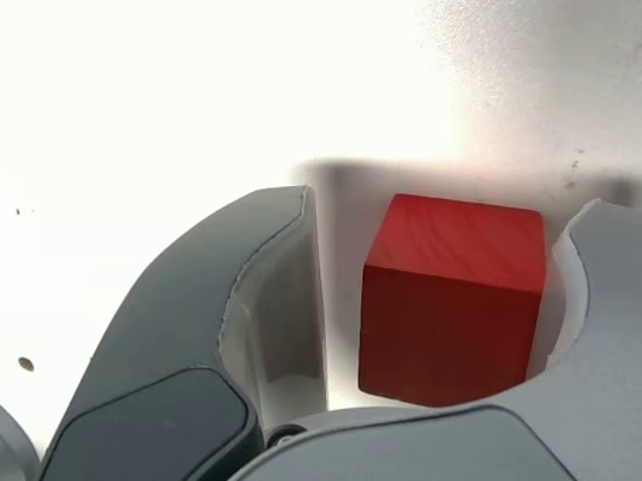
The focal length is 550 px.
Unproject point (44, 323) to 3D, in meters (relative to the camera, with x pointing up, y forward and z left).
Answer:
(-0.036, 0.235, 0.120)

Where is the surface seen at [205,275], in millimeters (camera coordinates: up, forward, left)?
(-6, 91, 19)

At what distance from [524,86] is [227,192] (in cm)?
9.1

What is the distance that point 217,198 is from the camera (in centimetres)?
17.6

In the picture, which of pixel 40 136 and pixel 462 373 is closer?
pixel 462 373

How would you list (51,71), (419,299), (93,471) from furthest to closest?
(51,71) > (419,299) > (93,471)

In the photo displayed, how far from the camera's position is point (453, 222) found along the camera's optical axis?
0.138 meters

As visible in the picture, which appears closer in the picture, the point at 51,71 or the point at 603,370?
the point at 603,370

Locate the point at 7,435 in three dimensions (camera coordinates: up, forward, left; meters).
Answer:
(-0.101, 0.279, 0.162)

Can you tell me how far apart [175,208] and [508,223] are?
105mm

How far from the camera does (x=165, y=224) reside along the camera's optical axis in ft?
0.616

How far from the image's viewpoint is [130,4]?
0.498 feet

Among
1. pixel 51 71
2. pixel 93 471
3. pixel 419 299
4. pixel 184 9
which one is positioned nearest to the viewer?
pixel 93 471

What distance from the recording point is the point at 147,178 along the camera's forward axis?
0.180 meters

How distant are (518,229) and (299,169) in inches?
2.50

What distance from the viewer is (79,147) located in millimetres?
182

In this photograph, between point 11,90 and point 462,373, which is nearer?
point 462,373

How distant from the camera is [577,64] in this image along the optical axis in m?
0.128

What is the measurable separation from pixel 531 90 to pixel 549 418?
0.095 meters

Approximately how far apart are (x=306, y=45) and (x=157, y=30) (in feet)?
0.145

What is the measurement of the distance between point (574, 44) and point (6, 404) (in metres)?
0.296

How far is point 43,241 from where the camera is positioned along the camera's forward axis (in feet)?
0.689

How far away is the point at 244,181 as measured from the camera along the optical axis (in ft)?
0.558
